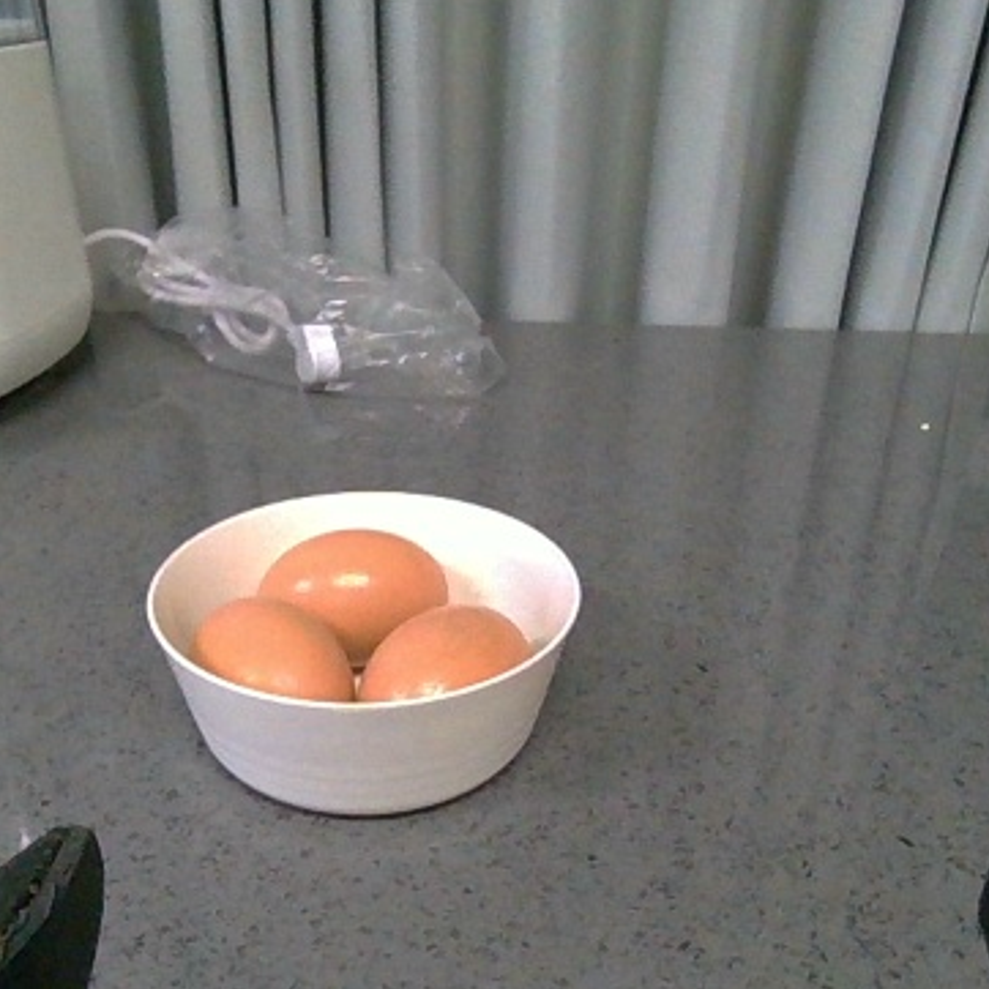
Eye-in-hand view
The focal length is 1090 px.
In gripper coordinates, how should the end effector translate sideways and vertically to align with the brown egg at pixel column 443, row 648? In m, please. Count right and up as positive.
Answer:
(-0.007, -0.078)
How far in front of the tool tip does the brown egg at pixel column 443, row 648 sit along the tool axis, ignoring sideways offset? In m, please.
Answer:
0.165
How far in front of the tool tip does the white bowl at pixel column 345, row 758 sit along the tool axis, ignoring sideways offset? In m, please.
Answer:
0.141
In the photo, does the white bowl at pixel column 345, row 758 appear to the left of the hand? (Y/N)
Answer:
Y
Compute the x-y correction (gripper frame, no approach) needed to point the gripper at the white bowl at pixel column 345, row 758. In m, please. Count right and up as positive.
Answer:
(-0.031, -0.095)
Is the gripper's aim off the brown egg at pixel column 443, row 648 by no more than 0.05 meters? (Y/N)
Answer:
N
